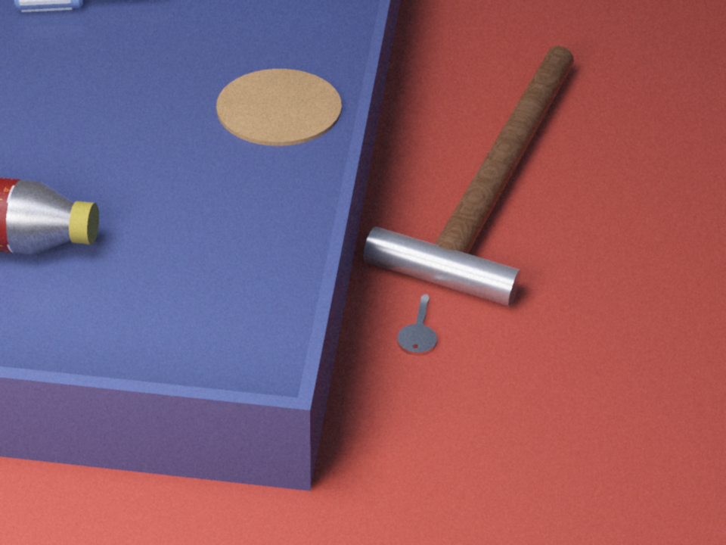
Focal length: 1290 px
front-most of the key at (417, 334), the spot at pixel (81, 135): The key at (417, 334)
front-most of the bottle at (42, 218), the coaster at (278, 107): The bottle
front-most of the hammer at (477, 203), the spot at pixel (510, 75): The hammer at (477, 203)
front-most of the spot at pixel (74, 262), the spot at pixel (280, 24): The spot at pixel (74, 262)
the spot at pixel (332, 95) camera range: 1087 mm
